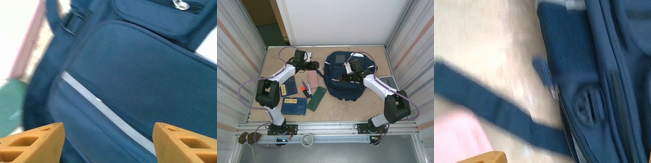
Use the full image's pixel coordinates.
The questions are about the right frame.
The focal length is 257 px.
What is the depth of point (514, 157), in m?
0.210
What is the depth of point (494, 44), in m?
0.223
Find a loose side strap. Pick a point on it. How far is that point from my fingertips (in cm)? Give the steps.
Where the fingertips would meet: at (576, 160), depth ≈ 9.4 cm
Loose side strap: at (491, 108), depth ≈ 20.7 cm
Forward = object depth - fingertip depth = 20.7 - 9.4 = 11.3 cm
Right of the fingertips ≈ -6.8 cm
Down from the fingertips ≈ -0.1 cm
Total distance = √(forward² + right² + down²) = √(11.3² + (-6.8)² + (-0.1)²) = 13.2 cm
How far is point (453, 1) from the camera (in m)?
0.214
